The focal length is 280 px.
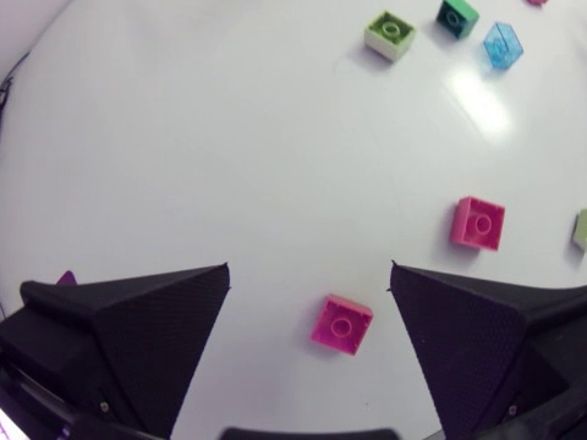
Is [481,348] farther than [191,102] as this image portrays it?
No

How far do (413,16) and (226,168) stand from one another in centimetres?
21.9

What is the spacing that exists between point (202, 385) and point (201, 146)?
0.207 metres

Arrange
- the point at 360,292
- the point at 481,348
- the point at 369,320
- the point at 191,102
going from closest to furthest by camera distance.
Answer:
1. the point at 481,348
2. the point at 369,320
3. the point at 360,292
4. the point at 191,102

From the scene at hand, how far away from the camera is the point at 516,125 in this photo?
0.169 metres

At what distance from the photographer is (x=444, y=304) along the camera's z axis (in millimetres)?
70

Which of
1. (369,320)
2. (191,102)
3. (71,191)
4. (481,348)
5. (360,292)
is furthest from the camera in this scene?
(71,191)

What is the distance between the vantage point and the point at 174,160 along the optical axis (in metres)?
0.217

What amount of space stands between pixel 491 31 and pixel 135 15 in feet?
1.349

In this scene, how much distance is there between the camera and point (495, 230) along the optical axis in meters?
0.153

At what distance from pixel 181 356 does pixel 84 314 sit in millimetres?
41

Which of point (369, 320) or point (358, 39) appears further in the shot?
point (358, 39)

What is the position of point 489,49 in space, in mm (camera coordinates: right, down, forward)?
(178, -152, 169)

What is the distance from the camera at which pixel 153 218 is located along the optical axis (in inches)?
8.60

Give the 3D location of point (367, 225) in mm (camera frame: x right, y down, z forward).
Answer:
(51, 4, 189)

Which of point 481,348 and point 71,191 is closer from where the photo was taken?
point 481,348

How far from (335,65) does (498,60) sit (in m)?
0.150

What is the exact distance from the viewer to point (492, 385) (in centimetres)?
4.3

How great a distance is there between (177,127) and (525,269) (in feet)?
1.043

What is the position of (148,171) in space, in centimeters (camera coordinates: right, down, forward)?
(-13.0, -4.1, 22.1)

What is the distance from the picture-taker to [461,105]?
0.178 m

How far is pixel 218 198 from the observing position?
0.683 ft

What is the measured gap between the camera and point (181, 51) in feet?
0.734
